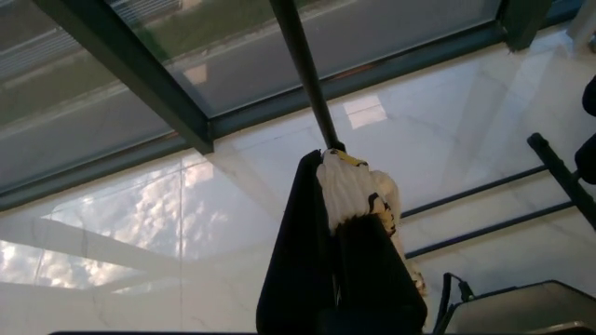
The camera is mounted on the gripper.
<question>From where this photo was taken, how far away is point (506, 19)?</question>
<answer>129.8 cm.</answer>
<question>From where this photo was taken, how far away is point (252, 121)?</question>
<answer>142.7 cm.</answer>
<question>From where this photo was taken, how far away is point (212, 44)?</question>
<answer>117.9 cm.</answer>
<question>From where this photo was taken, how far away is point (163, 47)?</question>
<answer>113.7 cm.</answer>
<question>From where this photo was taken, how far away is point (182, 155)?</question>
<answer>147.8 cm.</answer>
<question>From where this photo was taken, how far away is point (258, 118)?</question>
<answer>142.3 cm.</answer>
